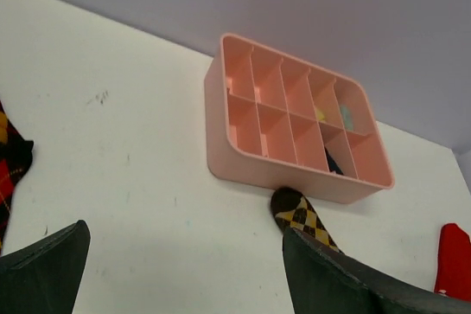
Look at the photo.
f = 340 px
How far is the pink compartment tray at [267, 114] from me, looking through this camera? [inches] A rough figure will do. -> 21 in from the camera.
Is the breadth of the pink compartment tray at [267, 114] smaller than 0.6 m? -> yes
